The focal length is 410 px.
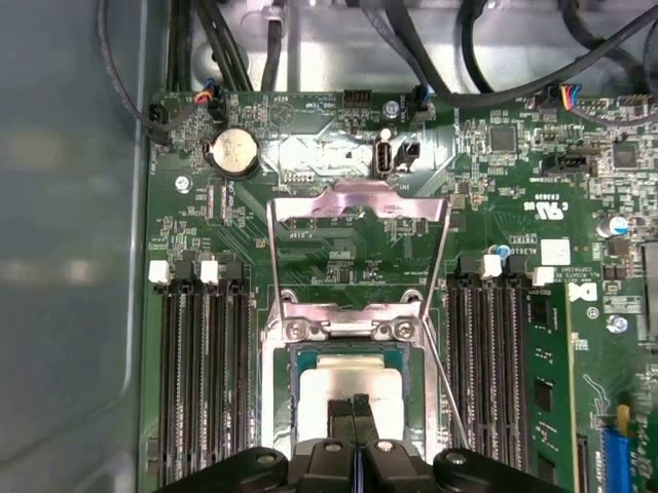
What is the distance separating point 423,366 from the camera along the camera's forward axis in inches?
6.95

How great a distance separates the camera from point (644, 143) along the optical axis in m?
0.190

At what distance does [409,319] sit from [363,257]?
34 millimetres

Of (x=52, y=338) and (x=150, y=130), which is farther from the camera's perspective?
(x=150, y=130)

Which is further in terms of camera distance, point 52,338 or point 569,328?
point 569,328

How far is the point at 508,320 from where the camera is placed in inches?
6.94

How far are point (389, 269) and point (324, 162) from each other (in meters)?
0.057

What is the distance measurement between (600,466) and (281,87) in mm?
228

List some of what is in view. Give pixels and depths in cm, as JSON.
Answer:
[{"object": "cpu cover", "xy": [360, 201], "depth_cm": 12.9}, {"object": "coin battery", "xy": [233, 153], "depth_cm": 18.0}]

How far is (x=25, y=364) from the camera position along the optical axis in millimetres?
111

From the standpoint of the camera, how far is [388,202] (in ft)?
0.428

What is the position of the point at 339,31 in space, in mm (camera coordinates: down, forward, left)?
(-112, 206, -7)

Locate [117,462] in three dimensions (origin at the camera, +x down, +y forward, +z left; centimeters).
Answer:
(8.5, 16.1, 8.4)

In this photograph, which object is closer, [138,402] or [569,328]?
[569,328]

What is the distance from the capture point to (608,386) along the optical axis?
0.589 ft

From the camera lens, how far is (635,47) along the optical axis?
19.4 cm

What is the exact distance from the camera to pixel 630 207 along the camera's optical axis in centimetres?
18.7

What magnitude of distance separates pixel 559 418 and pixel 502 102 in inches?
5.31
